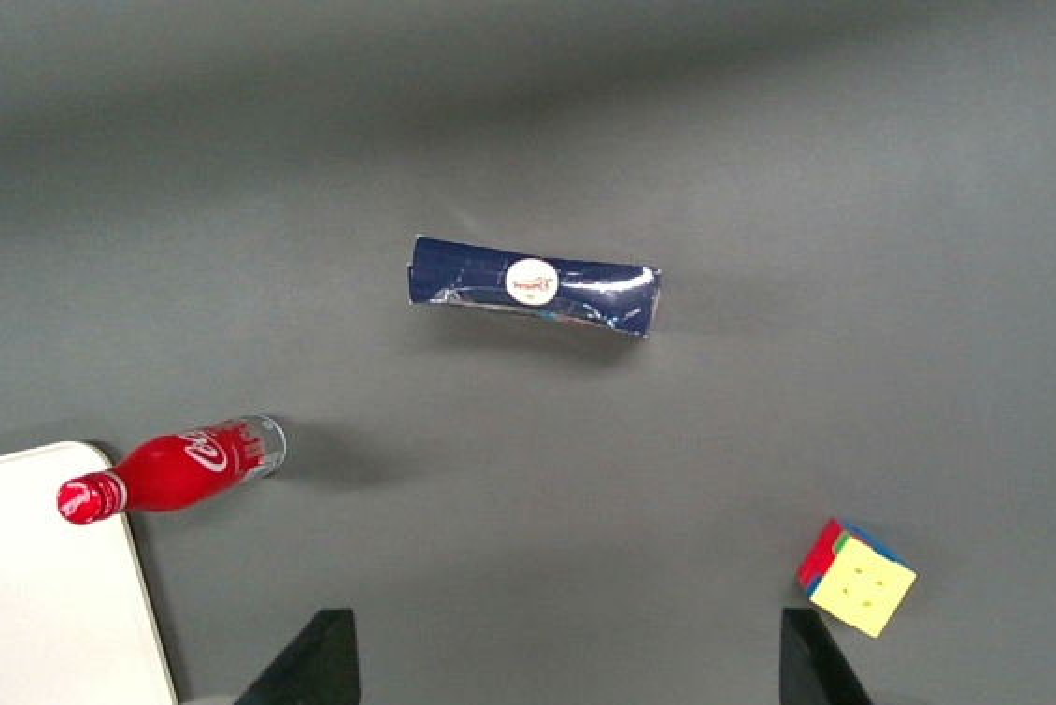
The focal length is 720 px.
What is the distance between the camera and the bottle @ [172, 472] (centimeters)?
46.9 cm
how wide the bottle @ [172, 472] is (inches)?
2.0 in
